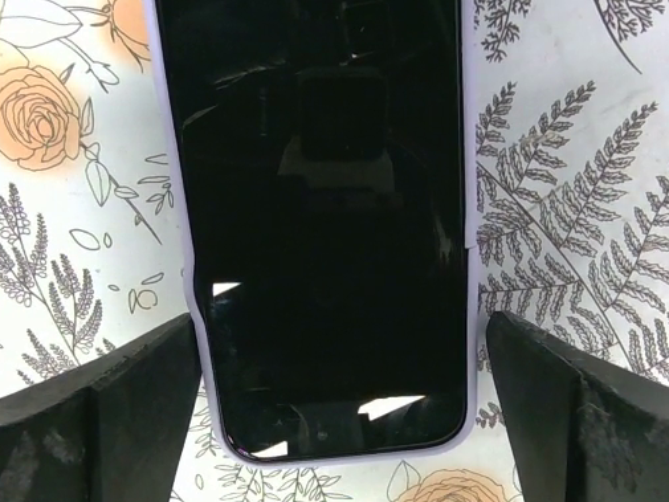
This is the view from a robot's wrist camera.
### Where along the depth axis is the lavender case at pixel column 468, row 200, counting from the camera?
5.1 in

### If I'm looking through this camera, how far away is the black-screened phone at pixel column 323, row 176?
5.1 in

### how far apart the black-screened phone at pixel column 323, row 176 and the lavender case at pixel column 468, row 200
1.5 in

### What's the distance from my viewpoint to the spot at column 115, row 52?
5.3 in

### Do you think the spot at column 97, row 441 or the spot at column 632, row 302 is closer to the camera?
the spot at column 97, row 441

